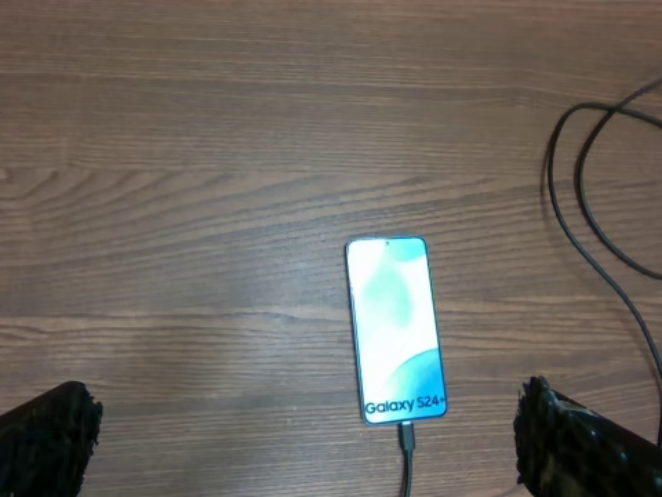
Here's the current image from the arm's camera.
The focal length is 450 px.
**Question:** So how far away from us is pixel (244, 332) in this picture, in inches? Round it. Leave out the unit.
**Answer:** 15

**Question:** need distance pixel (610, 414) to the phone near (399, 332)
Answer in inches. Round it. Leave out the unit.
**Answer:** 9

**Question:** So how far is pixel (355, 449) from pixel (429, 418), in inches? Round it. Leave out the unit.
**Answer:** 3

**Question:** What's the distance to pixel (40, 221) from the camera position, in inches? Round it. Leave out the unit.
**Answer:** 14

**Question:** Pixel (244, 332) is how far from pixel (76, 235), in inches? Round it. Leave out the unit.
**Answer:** 6

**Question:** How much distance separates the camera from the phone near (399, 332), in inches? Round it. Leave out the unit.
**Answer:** 15

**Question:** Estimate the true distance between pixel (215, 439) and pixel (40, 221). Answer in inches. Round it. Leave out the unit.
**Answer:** 9

